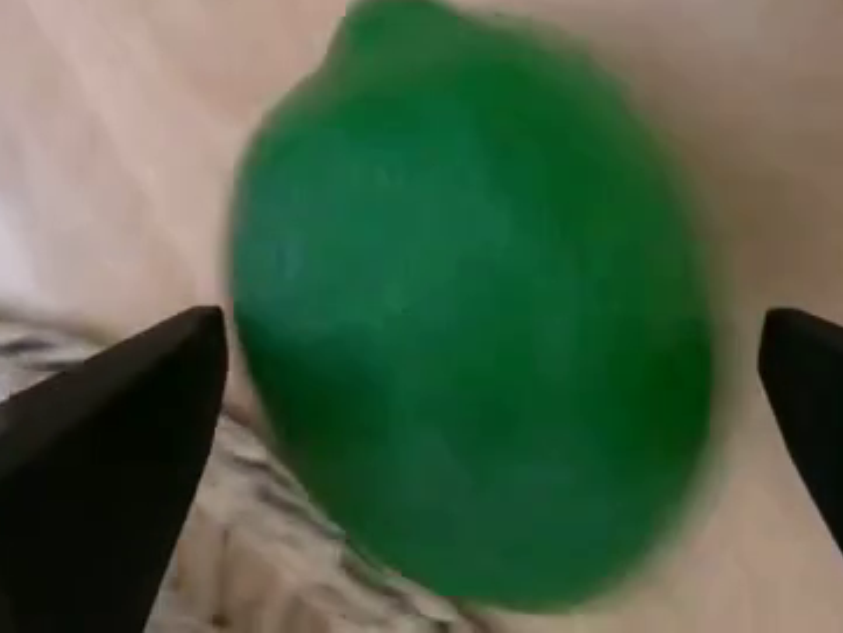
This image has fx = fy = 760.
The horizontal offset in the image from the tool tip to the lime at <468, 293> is 5 mm left.
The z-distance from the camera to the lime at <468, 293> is 87 mm.
